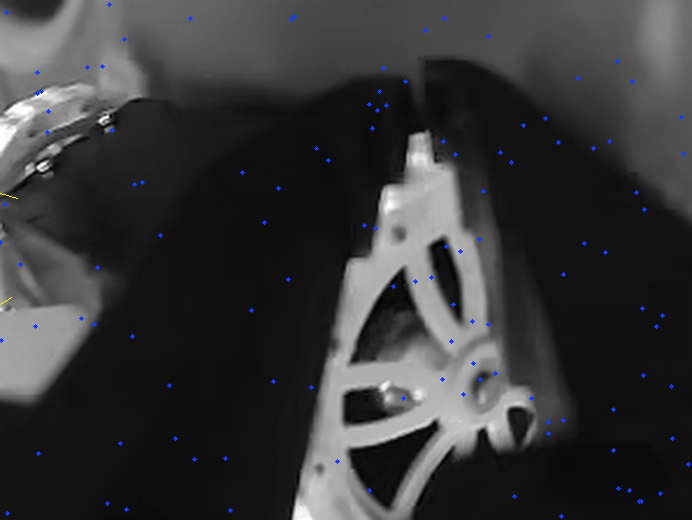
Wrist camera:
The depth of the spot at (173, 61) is 38.5 centimeters.
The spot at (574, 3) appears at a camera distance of 21.5 centimeters.
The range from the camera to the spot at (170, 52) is 38.0 centimeters.
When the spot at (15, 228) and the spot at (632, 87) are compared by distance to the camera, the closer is the spot at (632, 87).
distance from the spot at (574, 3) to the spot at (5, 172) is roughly 24.6 centimeters
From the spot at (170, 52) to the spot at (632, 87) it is 21.4 centimeters.
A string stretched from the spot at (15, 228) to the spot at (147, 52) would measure 9.2 centimeters.
